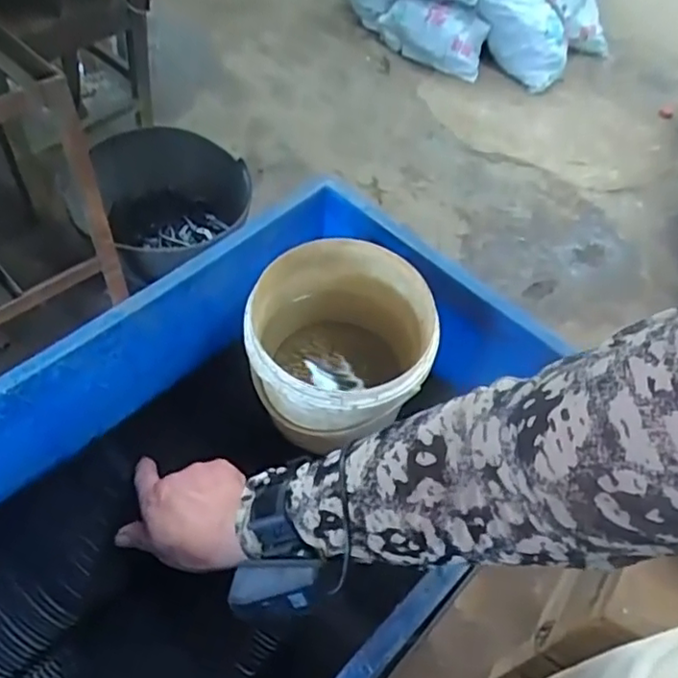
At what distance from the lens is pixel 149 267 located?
1363 mm

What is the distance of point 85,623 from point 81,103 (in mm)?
1862

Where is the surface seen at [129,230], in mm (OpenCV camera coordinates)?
(-521, -271, 1572)

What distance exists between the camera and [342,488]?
37.6cm

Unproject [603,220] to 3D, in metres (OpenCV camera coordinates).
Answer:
(0.814, -0.365, 1.947)

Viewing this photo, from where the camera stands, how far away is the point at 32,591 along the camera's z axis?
522mm

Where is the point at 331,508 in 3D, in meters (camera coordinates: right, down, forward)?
(-0.004, 0.102, 0.380)

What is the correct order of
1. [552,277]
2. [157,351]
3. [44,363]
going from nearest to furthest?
[44,363]
[157,351]
[552,277]

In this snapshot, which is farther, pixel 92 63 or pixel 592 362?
pixel 92 63

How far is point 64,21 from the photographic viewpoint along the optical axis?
1.46m

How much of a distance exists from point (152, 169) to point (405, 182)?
77.7cm

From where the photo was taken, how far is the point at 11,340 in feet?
4.57

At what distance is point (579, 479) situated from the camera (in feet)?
0.79

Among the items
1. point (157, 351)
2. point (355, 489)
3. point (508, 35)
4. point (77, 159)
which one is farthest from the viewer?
point (508, 35)

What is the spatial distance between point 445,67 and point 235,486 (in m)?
2.22

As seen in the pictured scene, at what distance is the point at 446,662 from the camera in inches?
42.62

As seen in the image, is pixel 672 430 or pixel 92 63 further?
pixel 92 63

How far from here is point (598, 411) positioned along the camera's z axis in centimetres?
23.4

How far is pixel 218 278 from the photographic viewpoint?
58.4 cm

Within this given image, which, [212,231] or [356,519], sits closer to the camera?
[356,519]

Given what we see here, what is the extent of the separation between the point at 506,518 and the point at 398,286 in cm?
31.8

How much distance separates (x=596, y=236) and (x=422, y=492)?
1.76m

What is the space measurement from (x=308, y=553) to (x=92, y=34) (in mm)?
1536
